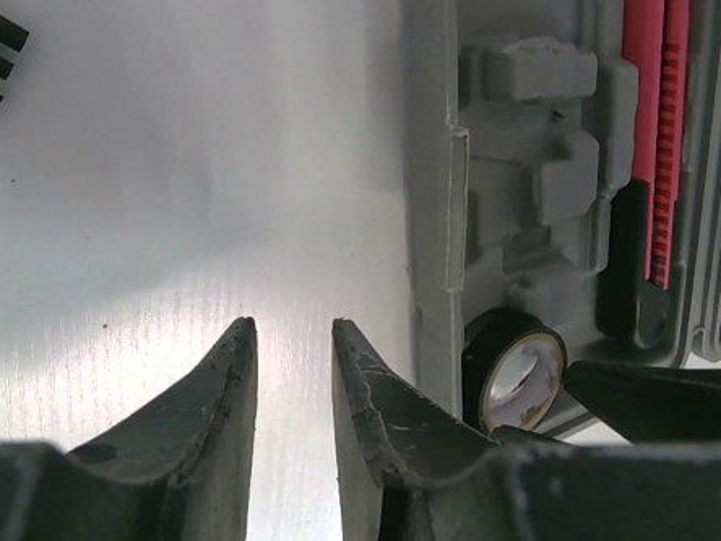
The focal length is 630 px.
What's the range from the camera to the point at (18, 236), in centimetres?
Depth: 14.1 centimetres.
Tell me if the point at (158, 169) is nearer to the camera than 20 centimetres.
yes
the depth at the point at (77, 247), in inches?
Its depth is about 5.8 inches.
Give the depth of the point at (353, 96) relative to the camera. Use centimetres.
Somewhere near 17.9 centimetres.
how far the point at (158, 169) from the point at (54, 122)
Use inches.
That's roughly 1.1 inches.
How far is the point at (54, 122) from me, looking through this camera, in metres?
The depth is 0.138 metres.
